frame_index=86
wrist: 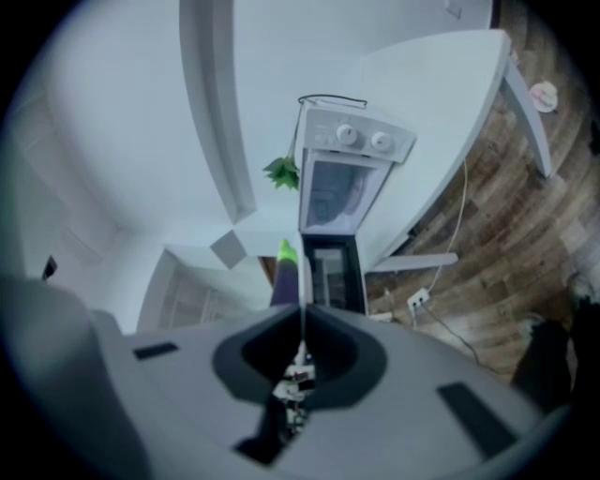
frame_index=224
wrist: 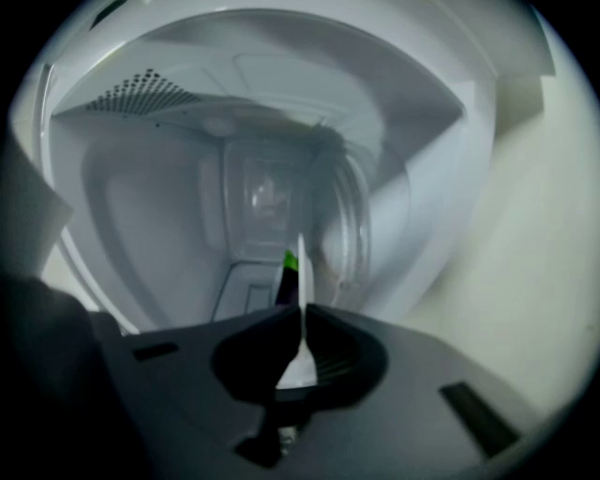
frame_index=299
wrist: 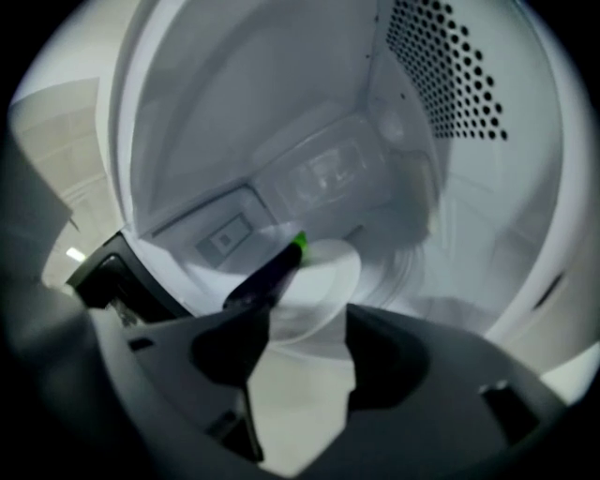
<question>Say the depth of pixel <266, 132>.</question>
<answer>16.1 cm.</answer>
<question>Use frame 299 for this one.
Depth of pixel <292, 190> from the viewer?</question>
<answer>28.5 cm.</answer>
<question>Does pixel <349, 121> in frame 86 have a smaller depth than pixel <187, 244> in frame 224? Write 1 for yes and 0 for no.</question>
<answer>0</answer>
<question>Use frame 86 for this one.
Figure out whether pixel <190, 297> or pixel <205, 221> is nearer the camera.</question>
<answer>Pixel <205, 221>.</answer>
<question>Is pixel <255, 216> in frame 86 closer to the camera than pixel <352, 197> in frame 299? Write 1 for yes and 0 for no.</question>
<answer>0</answer>
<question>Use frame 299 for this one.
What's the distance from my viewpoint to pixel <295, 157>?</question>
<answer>23.7 cm.</answer>
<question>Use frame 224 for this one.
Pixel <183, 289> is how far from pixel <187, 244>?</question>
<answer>6.6 cm.</answer>
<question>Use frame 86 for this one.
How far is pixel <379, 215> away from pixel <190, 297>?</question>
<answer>340.3 cm.</answer>
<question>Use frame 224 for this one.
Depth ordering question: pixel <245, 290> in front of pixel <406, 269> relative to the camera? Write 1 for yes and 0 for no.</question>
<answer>0</answer>
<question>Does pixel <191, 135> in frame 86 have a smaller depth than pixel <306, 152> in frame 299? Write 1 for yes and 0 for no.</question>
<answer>0</answer>
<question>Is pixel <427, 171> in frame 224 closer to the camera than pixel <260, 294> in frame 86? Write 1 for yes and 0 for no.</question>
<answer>1</answer>
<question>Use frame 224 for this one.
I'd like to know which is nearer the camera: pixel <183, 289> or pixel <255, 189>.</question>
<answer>Pixel <183, 289>.</answer>
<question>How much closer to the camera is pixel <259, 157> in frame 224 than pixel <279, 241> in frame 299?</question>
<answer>8.2 cm.</answer>
